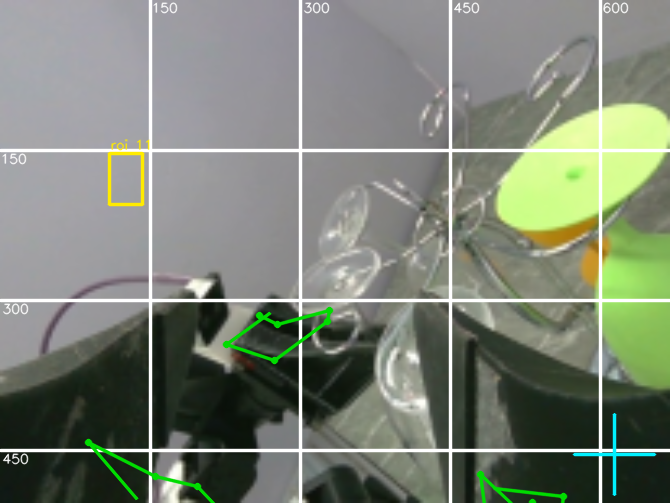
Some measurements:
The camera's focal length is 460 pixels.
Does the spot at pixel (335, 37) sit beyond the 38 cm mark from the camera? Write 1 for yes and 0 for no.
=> 1
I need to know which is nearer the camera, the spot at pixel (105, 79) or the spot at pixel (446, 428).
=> The spot at pixel (446, 428)
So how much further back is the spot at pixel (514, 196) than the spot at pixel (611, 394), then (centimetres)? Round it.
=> About 16 cm
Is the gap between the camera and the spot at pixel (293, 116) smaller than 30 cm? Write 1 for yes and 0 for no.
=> 0
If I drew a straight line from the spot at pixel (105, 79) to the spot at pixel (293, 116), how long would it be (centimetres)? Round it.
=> About 31 cm
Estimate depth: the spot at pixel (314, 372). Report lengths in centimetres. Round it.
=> About 35 cm
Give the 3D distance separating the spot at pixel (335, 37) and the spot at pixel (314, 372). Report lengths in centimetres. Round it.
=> About 70 cm
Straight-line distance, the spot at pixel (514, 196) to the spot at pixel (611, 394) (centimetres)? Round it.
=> About 17 cm
